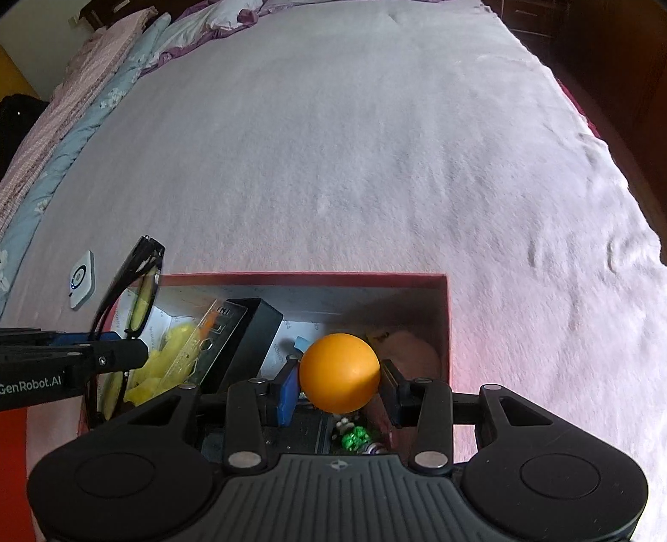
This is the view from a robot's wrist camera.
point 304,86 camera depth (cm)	49.4
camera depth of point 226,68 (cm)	63.9
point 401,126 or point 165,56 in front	point 401,126
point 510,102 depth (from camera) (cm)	38.5
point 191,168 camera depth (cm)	44.6
